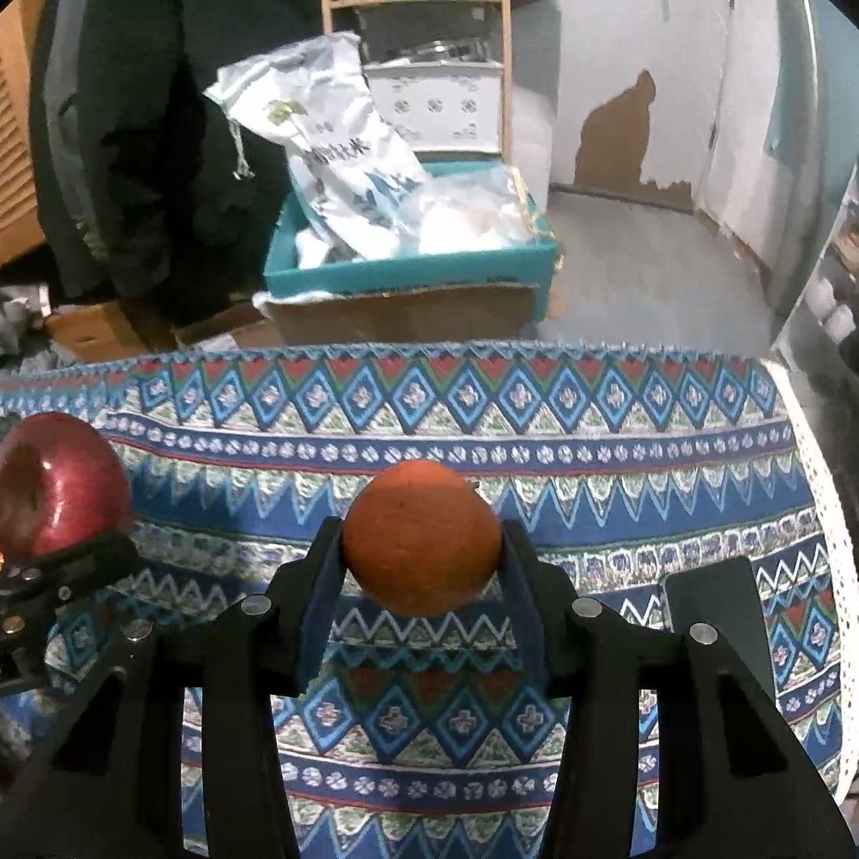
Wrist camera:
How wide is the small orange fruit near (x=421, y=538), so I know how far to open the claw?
4.1 cm
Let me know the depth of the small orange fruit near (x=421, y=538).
9.5 cm
